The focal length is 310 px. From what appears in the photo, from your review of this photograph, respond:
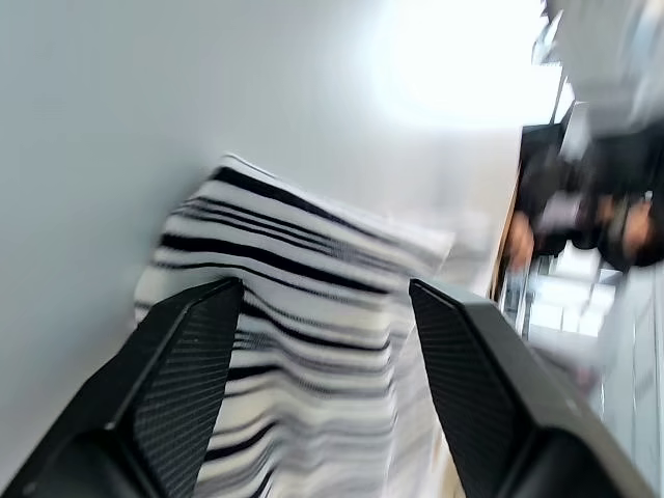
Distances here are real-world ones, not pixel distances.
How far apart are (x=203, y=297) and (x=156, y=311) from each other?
0.011m

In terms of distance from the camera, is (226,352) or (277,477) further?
(277,477)

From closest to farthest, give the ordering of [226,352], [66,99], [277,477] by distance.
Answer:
[66,99] → [226,352] → [277,477]

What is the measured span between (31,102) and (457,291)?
0.103 metres

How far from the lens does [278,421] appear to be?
113 mm

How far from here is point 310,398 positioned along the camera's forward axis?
0.385 feet

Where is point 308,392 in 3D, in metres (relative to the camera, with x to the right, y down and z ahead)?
(-0.008, 0.046, 0.116)

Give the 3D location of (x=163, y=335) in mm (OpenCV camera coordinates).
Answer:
(-35, 14, 66)

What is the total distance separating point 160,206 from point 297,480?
0.369 ft

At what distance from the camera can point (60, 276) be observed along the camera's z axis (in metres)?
0.071

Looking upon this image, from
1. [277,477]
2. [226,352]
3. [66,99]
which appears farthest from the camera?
[277,477]

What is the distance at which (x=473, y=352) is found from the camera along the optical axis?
62mm

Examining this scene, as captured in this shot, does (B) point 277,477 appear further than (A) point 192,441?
Yes

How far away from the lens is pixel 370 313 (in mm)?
116

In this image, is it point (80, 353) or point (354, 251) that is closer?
point (80, 353)

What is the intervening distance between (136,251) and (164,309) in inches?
0.75

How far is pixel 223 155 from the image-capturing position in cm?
9.2

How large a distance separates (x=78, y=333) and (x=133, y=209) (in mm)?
32

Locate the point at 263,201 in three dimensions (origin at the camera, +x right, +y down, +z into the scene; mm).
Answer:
(-20, -20, 93)

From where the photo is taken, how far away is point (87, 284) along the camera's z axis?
0.074m

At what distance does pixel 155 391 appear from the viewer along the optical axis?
57 mm

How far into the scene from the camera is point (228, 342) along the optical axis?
9.0 cm

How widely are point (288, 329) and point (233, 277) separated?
0.086 ft
